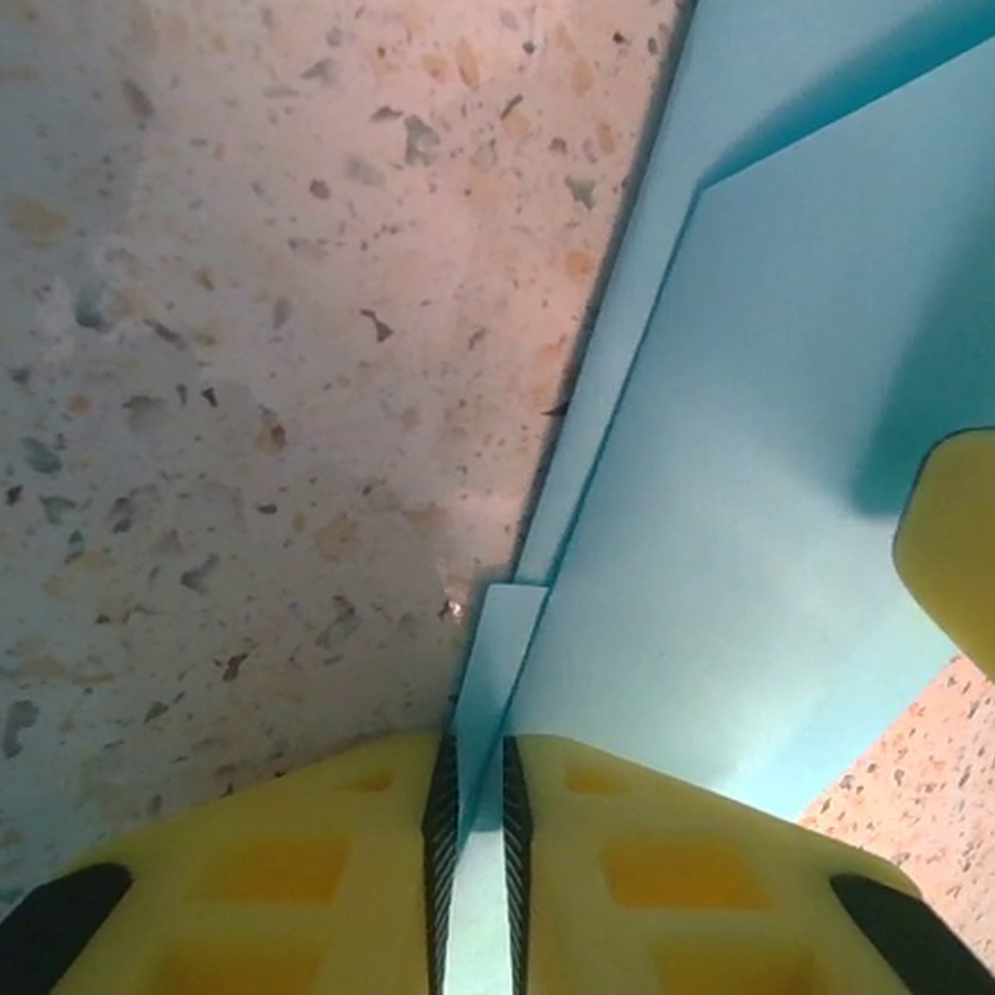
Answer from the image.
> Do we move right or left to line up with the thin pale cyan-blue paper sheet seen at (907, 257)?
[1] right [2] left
[1] right
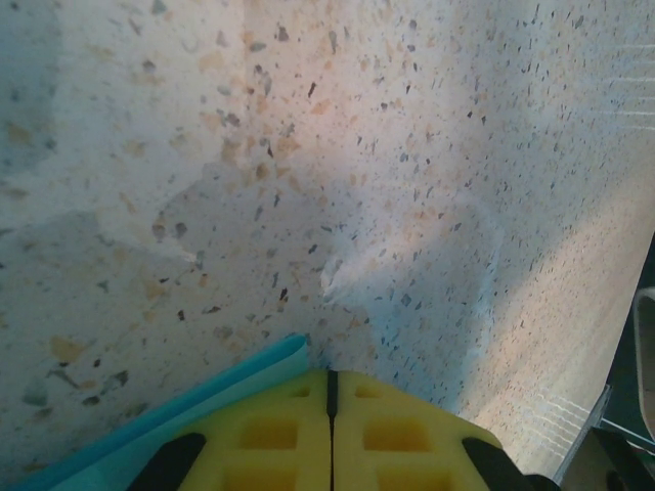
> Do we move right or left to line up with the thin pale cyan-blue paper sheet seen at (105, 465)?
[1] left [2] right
[1] left
